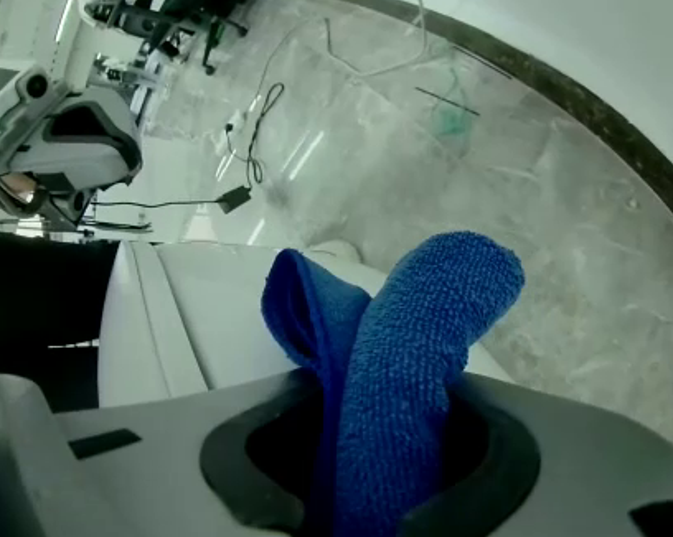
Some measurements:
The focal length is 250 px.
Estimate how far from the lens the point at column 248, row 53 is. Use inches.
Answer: 38.9 inches.
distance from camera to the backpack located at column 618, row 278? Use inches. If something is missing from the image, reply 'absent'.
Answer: absent
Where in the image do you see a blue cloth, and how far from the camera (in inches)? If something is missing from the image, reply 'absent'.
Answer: column 401, row 373, 2.1 inches
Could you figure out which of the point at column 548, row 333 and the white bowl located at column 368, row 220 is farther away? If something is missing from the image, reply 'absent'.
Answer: absent
